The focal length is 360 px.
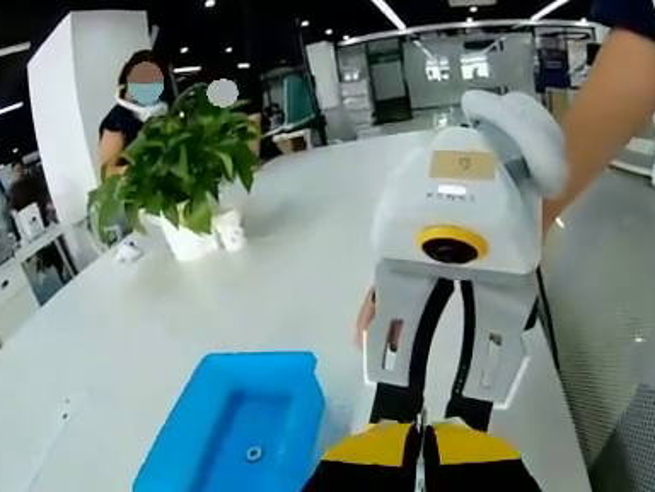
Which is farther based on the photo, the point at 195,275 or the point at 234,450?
the point at 195,275

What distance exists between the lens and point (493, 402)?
0.145m

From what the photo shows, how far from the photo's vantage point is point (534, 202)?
5.25 inches

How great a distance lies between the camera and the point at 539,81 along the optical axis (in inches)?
170.77

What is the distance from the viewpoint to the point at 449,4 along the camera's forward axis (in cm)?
421.0

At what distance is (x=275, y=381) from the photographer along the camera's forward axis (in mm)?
306

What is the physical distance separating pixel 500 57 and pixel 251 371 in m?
5.616

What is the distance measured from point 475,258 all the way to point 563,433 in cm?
18.0

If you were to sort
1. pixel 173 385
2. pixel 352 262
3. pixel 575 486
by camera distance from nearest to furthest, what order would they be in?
pixel 575 486
pixel 173 385
pixel 352 262

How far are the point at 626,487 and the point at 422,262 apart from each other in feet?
0.721

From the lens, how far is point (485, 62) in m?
4.461

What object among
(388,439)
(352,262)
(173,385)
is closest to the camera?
(388,439)

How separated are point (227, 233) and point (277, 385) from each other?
45.7 centimetres

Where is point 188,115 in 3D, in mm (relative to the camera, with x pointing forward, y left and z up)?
(646, 286, 252)

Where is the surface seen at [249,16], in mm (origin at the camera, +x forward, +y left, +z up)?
(1493, 450, 1107)

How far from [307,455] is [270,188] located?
1019 millimetres

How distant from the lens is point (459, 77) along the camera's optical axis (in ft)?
15.144

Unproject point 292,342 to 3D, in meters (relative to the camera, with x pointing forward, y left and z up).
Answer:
(0.400, 0.043, -0.108)

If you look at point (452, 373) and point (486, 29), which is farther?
point (486, 29)

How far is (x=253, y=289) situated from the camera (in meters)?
0.548

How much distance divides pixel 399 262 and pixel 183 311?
47.0 cm

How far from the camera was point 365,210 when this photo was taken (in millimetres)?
752

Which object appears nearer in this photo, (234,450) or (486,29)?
(234,450)
